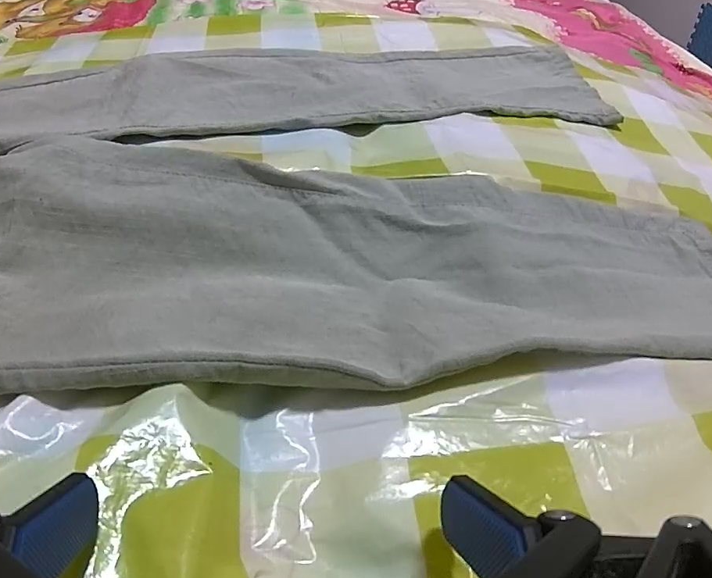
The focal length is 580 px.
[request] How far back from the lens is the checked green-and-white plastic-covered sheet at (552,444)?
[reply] 190 mm
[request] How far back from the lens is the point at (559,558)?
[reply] 74 mm
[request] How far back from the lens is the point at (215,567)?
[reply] 147 mm
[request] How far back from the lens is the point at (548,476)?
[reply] 178 mm
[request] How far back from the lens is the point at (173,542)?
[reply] 149 mm
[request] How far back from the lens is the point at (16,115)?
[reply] 375 mm
